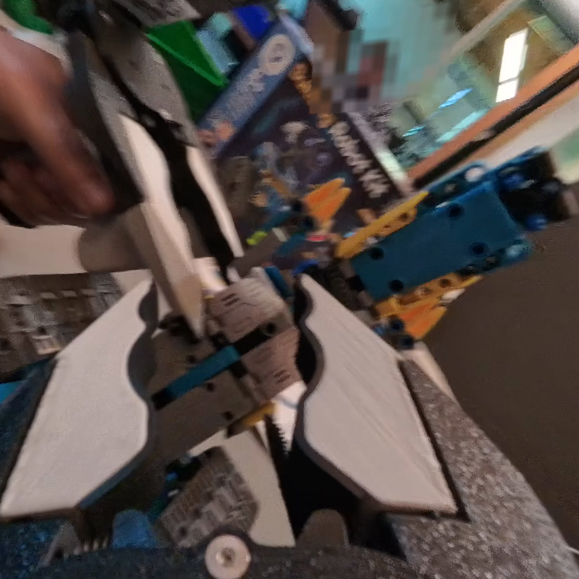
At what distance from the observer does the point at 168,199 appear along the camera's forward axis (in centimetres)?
16.9

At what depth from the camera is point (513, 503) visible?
0.07 metres

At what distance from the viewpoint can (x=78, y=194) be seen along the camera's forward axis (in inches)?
6.24

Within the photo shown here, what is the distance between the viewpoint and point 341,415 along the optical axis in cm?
7.8

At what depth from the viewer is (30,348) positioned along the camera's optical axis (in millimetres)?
132

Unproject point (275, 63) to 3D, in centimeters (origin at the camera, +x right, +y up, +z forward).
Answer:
(-2.5, 29.2, 51.7)

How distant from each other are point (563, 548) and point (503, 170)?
12.3cm

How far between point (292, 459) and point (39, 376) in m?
0.06

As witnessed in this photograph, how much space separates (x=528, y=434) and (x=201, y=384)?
407 mm

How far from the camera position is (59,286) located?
15.8 centimetres

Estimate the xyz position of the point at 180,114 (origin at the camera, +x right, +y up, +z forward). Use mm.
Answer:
(-63, 97, 212)

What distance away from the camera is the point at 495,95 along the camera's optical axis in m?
4.13

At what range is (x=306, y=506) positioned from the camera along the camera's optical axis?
74mm

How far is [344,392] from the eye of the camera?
0.278 ft

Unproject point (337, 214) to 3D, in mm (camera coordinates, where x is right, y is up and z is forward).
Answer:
(54, 93, 498)
